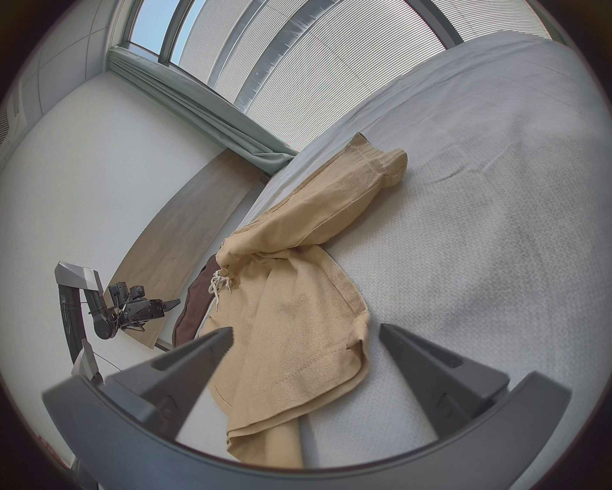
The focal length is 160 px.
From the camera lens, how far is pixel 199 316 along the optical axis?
400 mm

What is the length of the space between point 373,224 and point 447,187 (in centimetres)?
6.4

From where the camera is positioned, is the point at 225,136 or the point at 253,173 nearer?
the point at 225,136

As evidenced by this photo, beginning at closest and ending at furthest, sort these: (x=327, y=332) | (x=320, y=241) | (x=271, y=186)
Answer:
(x=327, y=332), (x=320, y=241), (x=271, y=186)

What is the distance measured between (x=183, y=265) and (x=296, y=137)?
3.768 feet

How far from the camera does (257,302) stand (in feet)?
0.613

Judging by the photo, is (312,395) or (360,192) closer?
(312,395)

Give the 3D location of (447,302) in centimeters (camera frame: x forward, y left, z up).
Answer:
(6.0, -6.7, -2.7)

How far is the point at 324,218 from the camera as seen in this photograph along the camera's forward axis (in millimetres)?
146

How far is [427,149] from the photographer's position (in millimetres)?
123

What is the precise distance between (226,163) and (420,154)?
4.536 feet

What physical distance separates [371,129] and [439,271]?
32.6 centimetres

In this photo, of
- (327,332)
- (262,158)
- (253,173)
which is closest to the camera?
(327,332)

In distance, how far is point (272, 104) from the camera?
915mm

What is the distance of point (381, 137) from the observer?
0.223 metres

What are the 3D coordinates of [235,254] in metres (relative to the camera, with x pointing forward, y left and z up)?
(0.251, 0.112, -0.014)

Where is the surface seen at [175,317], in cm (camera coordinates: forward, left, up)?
(73.1, 73.0, -40.4)

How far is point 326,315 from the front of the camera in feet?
0.352

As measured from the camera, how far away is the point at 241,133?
103.9 centimetres

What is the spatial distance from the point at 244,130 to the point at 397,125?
1.212 metres

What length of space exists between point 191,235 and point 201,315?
27.43 inches

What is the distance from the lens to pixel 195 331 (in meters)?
0.381
